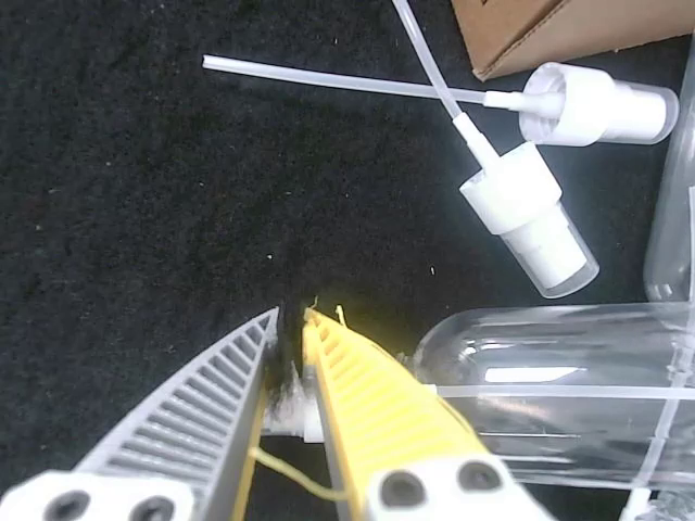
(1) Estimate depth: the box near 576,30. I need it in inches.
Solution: 5.5 inches.
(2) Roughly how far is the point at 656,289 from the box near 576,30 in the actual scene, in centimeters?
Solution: 8.3 centimeters.
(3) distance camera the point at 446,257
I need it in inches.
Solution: 6.0 inches.
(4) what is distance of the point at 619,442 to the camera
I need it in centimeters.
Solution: 12.1 centimeters.
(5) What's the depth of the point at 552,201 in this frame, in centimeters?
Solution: 14.2 centimeters.
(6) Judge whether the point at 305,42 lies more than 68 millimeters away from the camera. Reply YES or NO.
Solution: YES.
